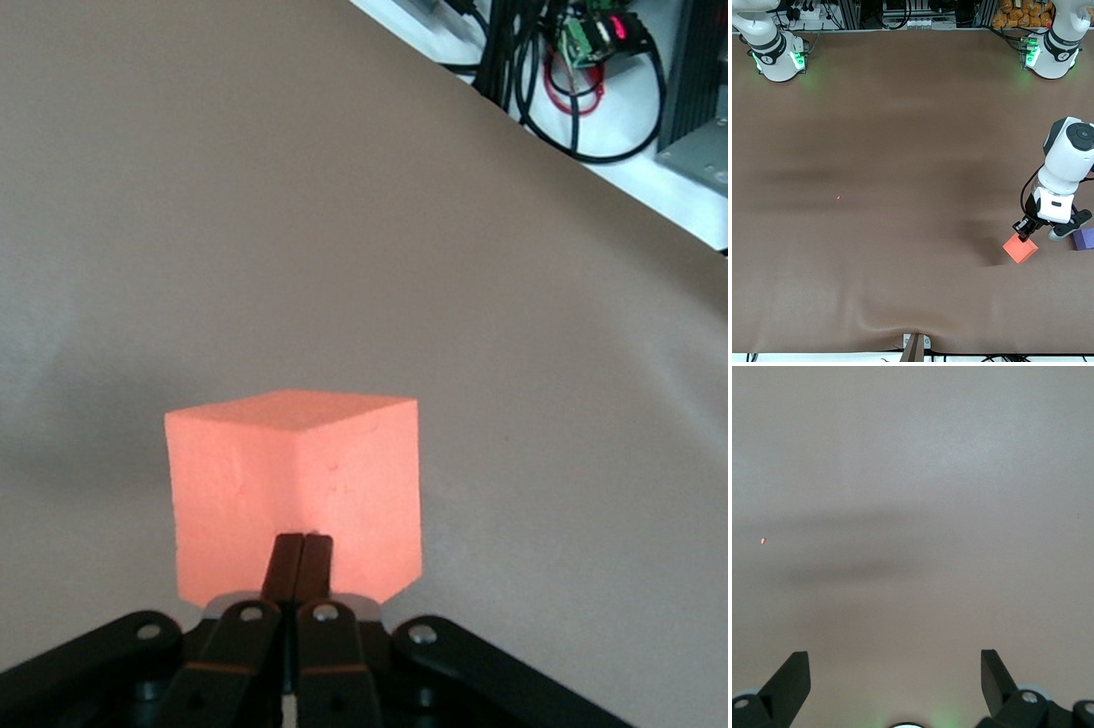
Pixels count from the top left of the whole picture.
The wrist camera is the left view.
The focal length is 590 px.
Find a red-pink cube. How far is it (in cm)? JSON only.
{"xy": [295, 493], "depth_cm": 15.9}
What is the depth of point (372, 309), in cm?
34.1
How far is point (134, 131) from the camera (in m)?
0.317
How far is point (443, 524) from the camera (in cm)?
33.5
